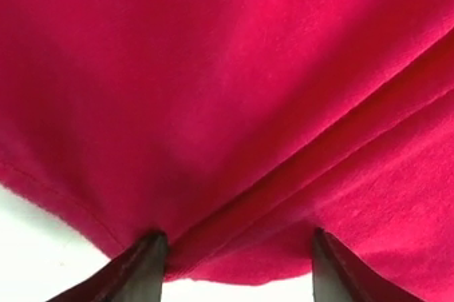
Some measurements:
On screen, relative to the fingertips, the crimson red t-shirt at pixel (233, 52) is higher.
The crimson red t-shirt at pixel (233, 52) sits 0.06 meters from the gripper's fingertips.
